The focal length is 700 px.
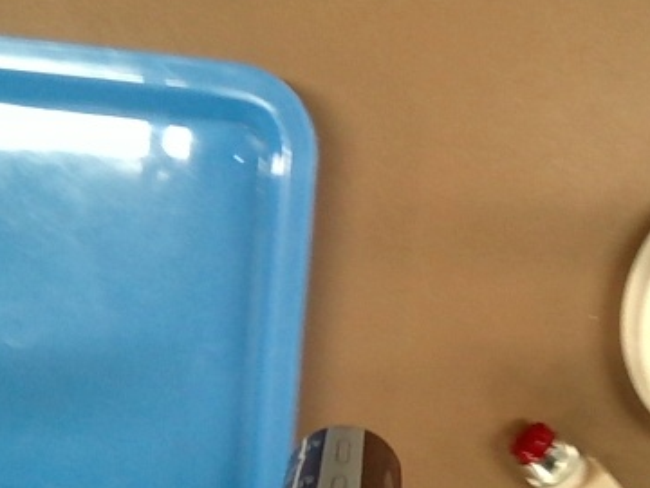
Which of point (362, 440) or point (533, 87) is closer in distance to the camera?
point (362, 440)

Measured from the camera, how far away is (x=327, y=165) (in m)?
0.345

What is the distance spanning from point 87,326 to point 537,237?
0.228 m

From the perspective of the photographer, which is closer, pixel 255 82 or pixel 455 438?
pixel 255 82

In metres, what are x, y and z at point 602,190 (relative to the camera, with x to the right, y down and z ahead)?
(0.140, -0.027, 0.347)

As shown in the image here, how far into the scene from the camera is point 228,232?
0.347 m

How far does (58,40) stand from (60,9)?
1.4 cm

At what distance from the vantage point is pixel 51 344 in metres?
0.351

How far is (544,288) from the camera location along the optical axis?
351 mm

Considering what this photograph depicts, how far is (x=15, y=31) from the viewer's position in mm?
339

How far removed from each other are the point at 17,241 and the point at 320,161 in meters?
0.150

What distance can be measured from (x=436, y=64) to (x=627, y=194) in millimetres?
116

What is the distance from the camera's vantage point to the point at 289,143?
0.312m

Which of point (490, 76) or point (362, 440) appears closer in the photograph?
point (362, 440)

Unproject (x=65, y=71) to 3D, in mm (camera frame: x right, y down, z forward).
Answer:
(-109, -72, 311)

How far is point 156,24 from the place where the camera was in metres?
0.339

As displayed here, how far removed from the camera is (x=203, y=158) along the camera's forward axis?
0.343 m
